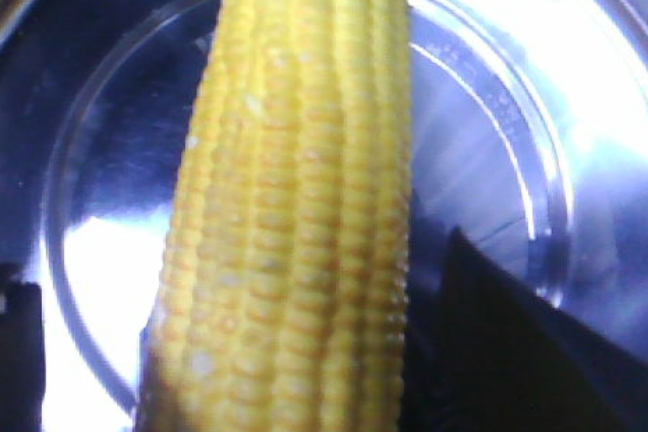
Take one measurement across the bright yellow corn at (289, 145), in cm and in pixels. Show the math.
Actual span: about 3.7 cm
Edges: (190, 135), (407, 158)
Span in pixels = sqrt((407 - 190)^2 + (158 - 135)^2) = 218 px
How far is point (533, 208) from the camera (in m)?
0.166
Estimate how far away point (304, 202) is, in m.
0.103
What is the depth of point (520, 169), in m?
0.168
